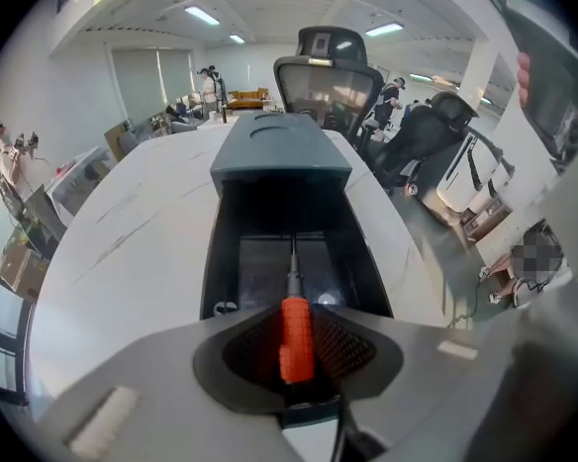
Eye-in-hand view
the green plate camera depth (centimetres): no green plate in this image
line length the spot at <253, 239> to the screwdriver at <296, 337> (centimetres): 12.3
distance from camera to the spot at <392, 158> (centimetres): 88.6
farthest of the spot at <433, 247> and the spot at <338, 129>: spot at <433, 247>
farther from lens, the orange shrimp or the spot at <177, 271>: no orange shrimp in this image
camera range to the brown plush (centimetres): no brown plush in this image
